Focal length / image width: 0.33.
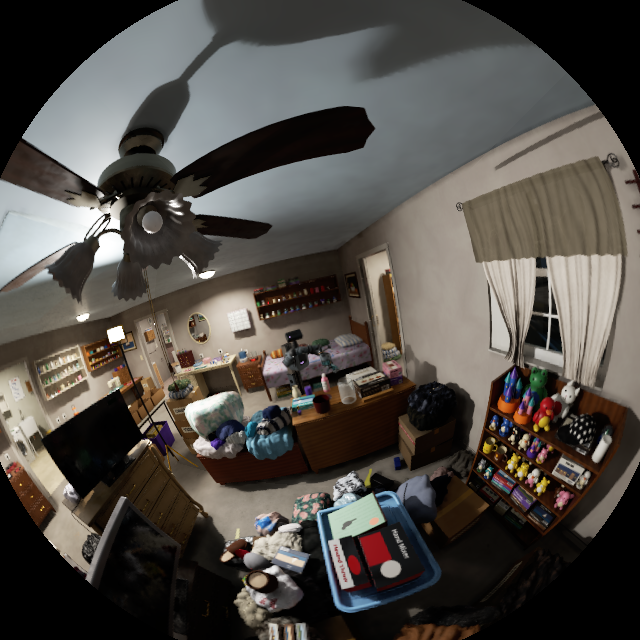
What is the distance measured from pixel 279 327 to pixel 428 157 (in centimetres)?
393.4

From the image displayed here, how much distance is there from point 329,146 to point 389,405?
1.902 m

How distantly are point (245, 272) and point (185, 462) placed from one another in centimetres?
357.9

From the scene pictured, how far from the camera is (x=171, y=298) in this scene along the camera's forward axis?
382.7cm

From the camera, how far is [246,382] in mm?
3911

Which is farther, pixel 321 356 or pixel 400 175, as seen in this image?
pixel 321 356

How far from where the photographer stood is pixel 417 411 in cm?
149.3

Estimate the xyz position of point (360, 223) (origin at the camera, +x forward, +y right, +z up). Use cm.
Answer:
(240.5, 50.4, 120.0)

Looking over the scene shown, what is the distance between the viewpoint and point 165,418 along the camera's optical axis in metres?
3.175

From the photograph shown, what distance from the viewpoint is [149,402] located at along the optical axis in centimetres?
210.0

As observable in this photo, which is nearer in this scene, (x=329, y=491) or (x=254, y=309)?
(x=329, y=491)

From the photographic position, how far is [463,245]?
121.6 cm

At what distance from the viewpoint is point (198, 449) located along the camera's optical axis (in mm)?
1509

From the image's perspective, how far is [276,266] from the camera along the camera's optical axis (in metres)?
4.152

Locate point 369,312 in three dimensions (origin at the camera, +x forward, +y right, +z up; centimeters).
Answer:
(348.9, 83.4, 12.6)

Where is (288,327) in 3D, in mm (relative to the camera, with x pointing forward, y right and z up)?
(4366, -657, -156)

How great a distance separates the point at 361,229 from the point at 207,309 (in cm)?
338.5

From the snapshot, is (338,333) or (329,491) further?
(338,333)

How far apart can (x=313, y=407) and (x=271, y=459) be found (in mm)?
686

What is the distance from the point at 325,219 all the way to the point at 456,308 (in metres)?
1.501

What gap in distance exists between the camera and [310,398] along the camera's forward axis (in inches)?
74.55

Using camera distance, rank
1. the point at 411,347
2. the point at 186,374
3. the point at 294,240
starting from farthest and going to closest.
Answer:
1. the point at 186,374
2. the point at 294,240
3. the point at 411,347

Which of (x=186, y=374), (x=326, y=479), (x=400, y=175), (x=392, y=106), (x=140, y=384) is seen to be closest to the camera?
(x=392, y=106)
